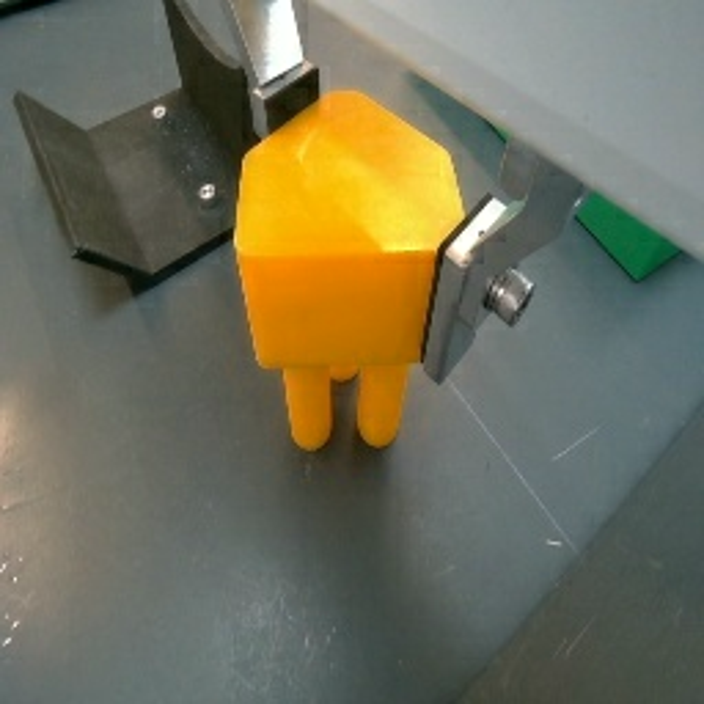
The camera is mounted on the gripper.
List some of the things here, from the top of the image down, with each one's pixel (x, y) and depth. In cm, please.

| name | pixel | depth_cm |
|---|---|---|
| black metal bracket | [144, 193] | 25.9 |
| green block | [636, 246] | 23.6 |

